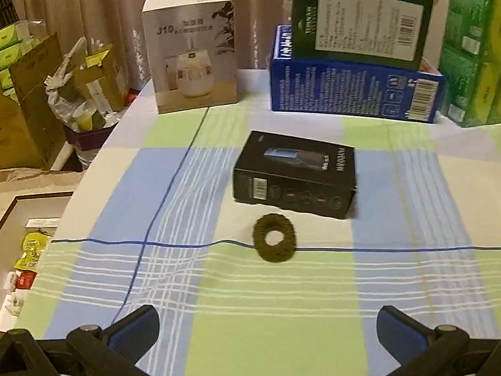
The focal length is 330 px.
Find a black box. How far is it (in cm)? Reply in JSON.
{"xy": [296, 173], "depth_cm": 33.6}
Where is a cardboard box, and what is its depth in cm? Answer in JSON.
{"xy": [303, 85], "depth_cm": 47.0}
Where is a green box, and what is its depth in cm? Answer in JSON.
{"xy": [353, 18], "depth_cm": 38.8}
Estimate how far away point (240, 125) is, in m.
0.479
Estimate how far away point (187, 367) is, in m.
0.247
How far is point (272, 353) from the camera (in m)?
0.258
